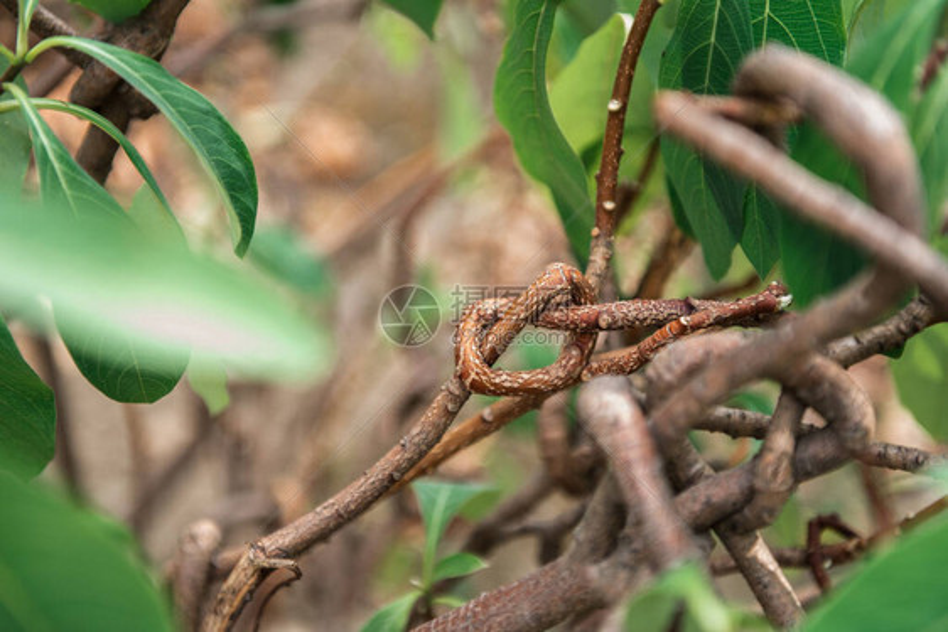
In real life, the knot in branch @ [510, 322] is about 5.7 centimetres long.
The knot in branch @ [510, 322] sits 46.4 centimetres from the camera.
